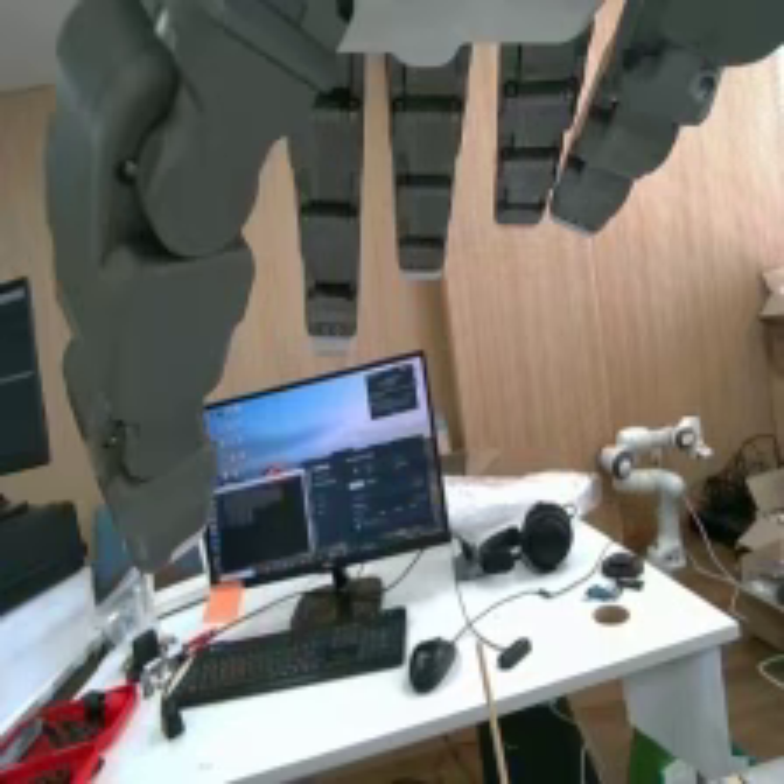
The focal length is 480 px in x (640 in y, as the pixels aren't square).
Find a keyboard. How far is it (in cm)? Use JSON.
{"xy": [288, 659], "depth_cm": 88.6}
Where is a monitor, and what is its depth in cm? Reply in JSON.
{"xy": [337, 470], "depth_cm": 105.7}
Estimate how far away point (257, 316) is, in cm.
272.4
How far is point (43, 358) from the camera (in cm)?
263.1
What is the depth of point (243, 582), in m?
1.05
